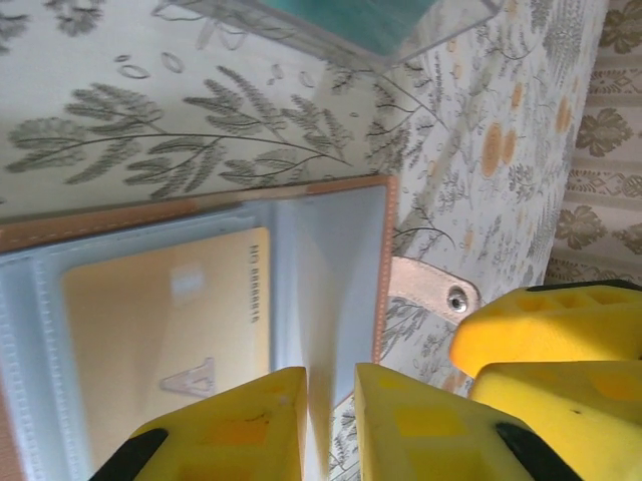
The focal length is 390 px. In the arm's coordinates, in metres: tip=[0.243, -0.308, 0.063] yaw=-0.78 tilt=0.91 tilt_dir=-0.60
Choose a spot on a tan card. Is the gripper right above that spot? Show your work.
Tan card: pixel (171, 323)
Spot straight below the gripper: (233, 334)
Gap right in the picture ≈ -0.018 m
Gap up in the picture ≈ 0.012 m
Picture right, in the arm's axes = (cos(yaw), sin(yaw)) = (cos(-0.78), sin(-0.78)) = (0.711, -0.703)
Picture up, in the arm's axes = (-sin(yaw), cos(yaw)) = (0.703, 0.711)
Move = gap right · picture right + gap up · picture up = -0.018 · (0.711, -0.703) + 0.012 · (0.703, 0.711) = (-0.004, 0.021) m
New position = tip + move = (0.243, -0.308) + (-0.004, 0.021) = (0.239, -0.287) m
Distance to move = √((-0.004)² + 0.021²) = 0.021 m
Lined up (within 0.02 m)? 0.021 ≥ 0.02, so no
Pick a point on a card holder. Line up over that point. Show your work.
Card holder: pixel (328, 237)
Spot straight below the gripper: (233, 334)
Gap right in the picture ≈ 0.049 m
Gap up in the picture ≈ 0.017 m
Picture right, in the arm's axes = (cos(yaw), sin(yaw)) = (cos(-0.78), sin(-0.78)) = (0.711, -0.703)
Picture up, in the arm's axes = (-sin(yaw), cos(yaw)) = (0.703, 0.711)
Move = gap right · picture right + gap up · picture up = 0.049 · (0.711, -0.703) + 0.017 · (0.703, 0.711) = (0.047, -0.022) m
New position = tip + move = (0.243, -0.308) + (0.047, -0.022) = (0.290, -0.330) m
Distance to move = √(0.047² + (-0.022)²) = 0.052 m
Lined up before the move (within 0.02 m)? 0.052 ≥ 0.02, so no
